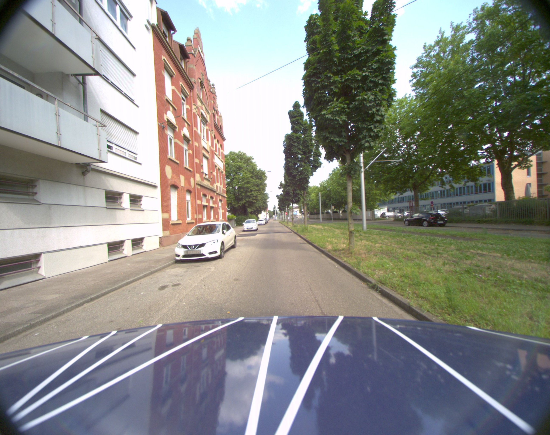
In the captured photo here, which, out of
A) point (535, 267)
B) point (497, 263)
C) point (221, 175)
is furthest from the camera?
point (221, 175)

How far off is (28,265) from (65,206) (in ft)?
6.03

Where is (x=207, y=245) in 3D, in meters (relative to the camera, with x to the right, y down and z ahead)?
(-2.58, 0.97, 7.24)

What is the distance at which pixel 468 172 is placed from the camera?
2113cm

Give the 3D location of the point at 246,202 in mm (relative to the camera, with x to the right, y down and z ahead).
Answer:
(-6466, -3790, 42434)

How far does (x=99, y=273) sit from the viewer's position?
6488mm

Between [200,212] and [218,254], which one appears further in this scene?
[200,212]

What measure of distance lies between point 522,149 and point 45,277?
3530cm

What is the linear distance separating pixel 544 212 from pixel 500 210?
3.52 meters

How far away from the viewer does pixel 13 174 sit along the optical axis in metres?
4.85

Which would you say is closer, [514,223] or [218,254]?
[218,254]

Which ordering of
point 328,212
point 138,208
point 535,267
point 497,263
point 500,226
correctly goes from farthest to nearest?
point 328,212 > point 500,226 > point 138,208 > point 497,263 > point 535,267

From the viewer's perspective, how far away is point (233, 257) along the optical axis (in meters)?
8.68

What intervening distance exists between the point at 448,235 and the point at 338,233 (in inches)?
256

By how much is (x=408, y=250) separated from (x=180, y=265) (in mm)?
9027

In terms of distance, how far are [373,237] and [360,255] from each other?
6305 millimetres

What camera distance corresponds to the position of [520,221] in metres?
15.2

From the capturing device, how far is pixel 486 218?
737 inches

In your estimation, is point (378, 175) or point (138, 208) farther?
point (378, 175)

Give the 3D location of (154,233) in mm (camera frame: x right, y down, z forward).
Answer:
(-6595, 760, 10463)

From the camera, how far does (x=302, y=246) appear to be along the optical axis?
1137cm

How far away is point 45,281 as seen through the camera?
5428 millimetres

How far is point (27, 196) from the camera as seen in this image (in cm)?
525
